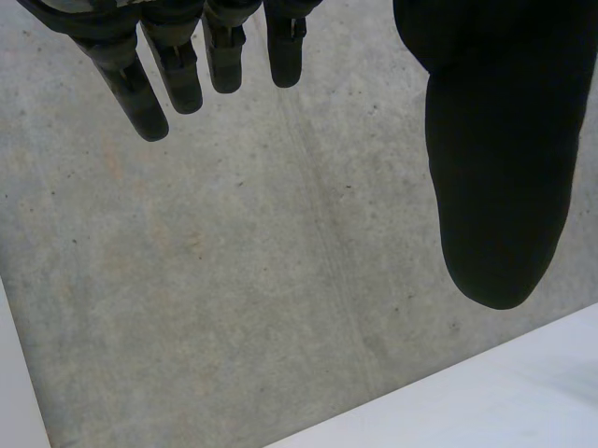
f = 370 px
Find the distance between the surface at (234, 230) and the camera. [cm]
70.5
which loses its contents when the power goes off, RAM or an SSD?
RAM
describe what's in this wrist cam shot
A dark robot hand with several fingers hangs over a bare grey concrete surface, with white surfaces along the left edge and bottom right corner.
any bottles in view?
No, none
Depth to the surface at (448, 301), please. [cm]
78.5
From the camera, how far is the concrete seen at (281, 281) in cm?
71.7
How far apart, point to point, are the concrete seen at (281, 281) and the surface at (28, 102) in cm?
55.9
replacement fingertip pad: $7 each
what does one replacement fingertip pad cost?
$7
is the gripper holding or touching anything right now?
No, the fingers look empty and don't appear to be touching anything.
